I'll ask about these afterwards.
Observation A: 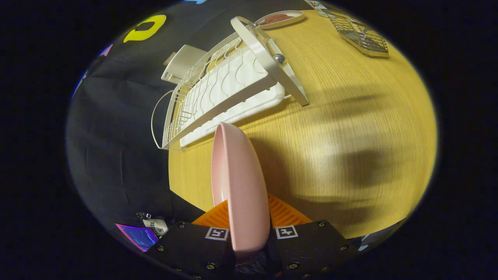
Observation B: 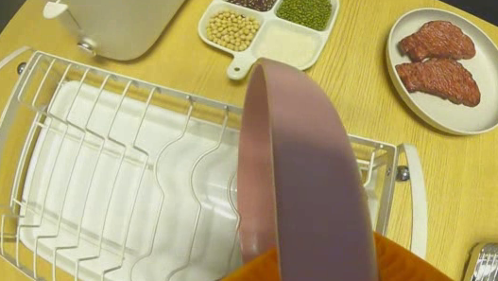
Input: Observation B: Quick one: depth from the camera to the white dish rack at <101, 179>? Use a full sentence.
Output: The white dish rack at <101, 179> is at a depth of 31 cm.
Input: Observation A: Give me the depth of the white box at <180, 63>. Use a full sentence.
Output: From the lens, the white box at <180, 63> is about 31 cm away.
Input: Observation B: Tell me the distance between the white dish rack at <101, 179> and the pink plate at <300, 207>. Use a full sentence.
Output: The white dish rack at <101, 179> and the pink plate at <300, 207> are 29 cm apart.
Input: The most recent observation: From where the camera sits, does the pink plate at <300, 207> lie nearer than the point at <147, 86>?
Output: yep
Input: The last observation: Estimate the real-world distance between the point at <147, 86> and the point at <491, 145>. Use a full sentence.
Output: The estimated distance from the point at <491, 145> to the point at <147, 86> is 40 cm.
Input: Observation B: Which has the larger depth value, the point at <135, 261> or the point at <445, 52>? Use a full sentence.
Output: Checking the point at <135, 261> against the point at <445, 52>, the farther from the camera turns out to be the point at <445, 52>.
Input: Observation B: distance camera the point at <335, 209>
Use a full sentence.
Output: The photo places the point at <335, 209> at a depth of 8 cm.
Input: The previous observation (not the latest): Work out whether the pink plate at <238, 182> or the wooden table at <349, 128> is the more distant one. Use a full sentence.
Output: Between the pink plate at <238, 182> and the wooden table at <349, 128>, the more distant from the lens is the wooden table.
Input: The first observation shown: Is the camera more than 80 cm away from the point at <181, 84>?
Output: nope
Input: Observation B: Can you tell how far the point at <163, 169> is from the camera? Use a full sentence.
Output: Seen from the camera, the point at <163, 169> lies at a depth of 31 cm.
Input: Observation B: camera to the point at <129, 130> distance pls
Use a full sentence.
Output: In camera coordinates, the point at <129, 130> has a depth of 32 cm.
